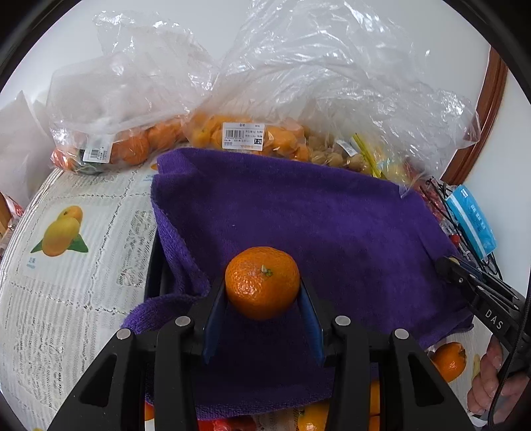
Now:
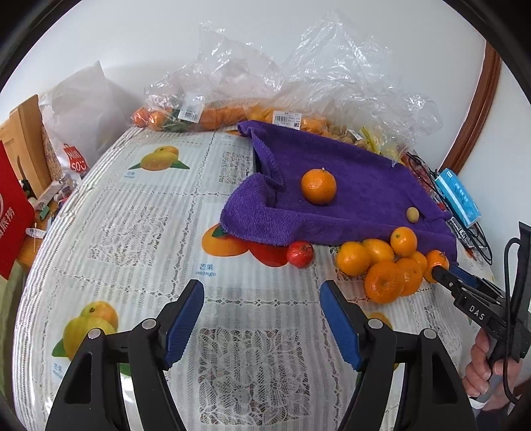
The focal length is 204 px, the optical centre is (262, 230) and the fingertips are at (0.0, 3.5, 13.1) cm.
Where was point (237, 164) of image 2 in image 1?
[151, 237]
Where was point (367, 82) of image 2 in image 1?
[379, 62]
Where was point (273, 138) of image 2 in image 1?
[215, 175]
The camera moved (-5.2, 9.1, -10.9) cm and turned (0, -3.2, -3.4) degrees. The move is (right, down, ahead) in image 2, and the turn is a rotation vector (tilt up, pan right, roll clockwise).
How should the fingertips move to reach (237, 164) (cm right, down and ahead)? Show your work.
Match in image 1: (151, 237)
Lens distortion: too large to triangulate
Estimated depth ≈ 26.8 cm
Right of the camera ≈ -3.3 cm
Down from the camera ≈ -9.0 cm
Offset = (right, down, depth) - fingertips = (-3.3, -9.0, 26.8) - (0.0, 3.5, 13.1) = (-3.3, -12.5, 13.7) cm
If I closed now, would that point be between the fingertips? no
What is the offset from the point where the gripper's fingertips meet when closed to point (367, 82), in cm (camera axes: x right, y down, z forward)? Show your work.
Match in image 1: (379, 62)
Lens distortion: too large to triangulate
Estimated depth ≈ 18.3 cm
Right of the camera ≈ 13.5 cm
Down from the camera ≈ -18.9 cm
Offset = (right, down, depth) - fingertips = (13.5, -18.9, 18.3) - (0.0, 3.5, 13.1) = (13.5, -22.4, 5.2) cm
If I closed now, would that point be between the fingertips? no
